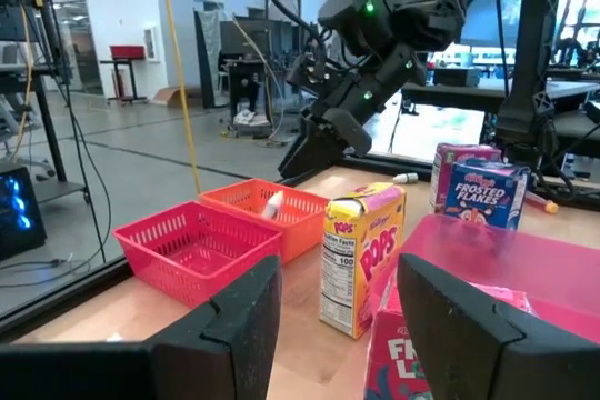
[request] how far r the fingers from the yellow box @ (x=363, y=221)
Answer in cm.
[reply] 17.3
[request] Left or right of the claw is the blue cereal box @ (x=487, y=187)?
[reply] right
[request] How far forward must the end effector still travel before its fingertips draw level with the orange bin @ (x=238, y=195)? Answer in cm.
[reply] 39.0
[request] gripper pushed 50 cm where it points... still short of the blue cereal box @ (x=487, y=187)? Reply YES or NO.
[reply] NO
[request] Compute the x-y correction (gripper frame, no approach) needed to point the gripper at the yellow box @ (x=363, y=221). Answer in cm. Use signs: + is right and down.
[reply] 3.5, 5.3
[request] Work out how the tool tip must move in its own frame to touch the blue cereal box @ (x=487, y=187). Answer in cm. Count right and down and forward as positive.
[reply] 18.8, 6.1, 27.6
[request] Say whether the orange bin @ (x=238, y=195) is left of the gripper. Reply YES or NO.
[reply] YES
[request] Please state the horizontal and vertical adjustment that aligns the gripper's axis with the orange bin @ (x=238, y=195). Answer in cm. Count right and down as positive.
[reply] -10.5, 10.8
